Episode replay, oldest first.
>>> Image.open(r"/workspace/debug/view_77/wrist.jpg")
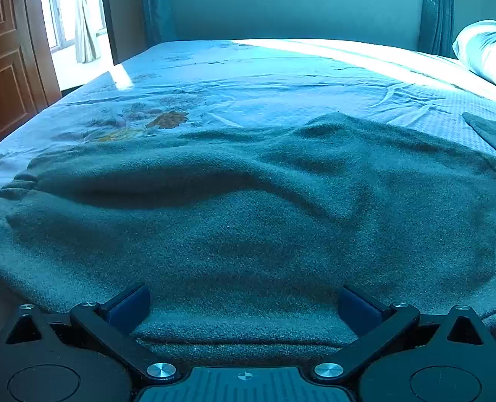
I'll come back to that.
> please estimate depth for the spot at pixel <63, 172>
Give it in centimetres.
Roughly 19.5cm
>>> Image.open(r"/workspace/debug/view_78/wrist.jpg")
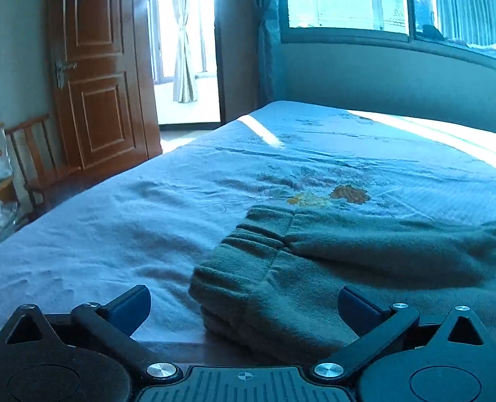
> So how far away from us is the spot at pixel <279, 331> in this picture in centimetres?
Roughly 13.9cm
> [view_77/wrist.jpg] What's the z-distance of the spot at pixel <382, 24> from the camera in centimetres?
Roughly 135.5cm
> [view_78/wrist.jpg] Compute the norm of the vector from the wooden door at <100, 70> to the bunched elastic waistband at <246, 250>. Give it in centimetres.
Roughly 207.0cm
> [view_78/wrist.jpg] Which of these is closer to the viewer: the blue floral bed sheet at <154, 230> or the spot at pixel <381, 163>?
The blue floral bed sheet at <154, 230>
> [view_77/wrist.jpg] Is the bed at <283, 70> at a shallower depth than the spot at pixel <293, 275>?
Nope
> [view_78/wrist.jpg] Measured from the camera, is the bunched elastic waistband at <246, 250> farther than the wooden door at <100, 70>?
Nope
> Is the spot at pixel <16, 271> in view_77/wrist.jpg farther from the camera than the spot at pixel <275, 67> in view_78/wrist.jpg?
Nope
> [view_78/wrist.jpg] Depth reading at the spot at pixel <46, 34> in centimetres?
Roughly 127.4cm
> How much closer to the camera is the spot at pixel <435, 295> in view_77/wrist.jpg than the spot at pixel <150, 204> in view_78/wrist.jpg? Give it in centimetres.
24.0cm
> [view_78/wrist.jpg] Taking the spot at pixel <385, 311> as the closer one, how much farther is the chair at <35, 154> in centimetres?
Roughly 129.3cm
